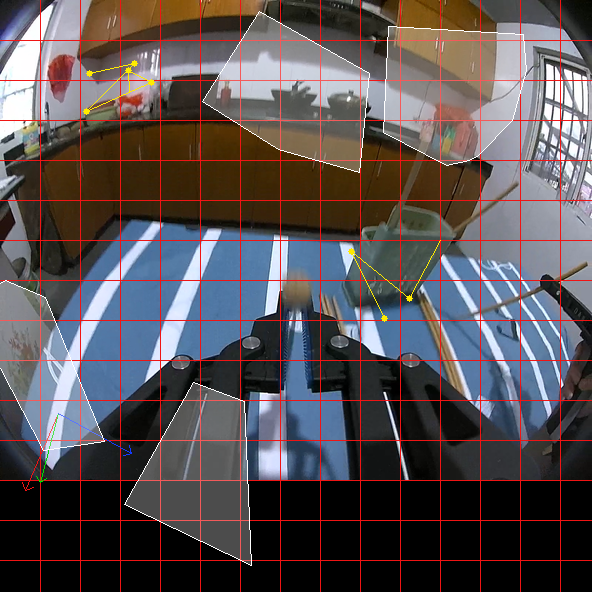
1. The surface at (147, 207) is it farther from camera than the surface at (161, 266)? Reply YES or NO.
YES
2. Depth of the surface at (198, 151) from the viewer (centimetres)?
121
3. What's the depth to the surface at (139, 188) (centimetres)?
128
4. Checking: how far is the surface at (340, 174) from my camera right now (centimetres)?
139
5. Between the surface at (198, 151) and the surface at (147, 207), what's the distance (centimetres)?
59
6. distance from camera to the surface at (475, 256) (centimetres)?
159
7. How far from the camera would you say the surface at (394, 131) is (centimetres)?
173
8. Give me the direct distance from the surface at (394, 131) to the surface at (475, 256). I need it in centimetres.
135
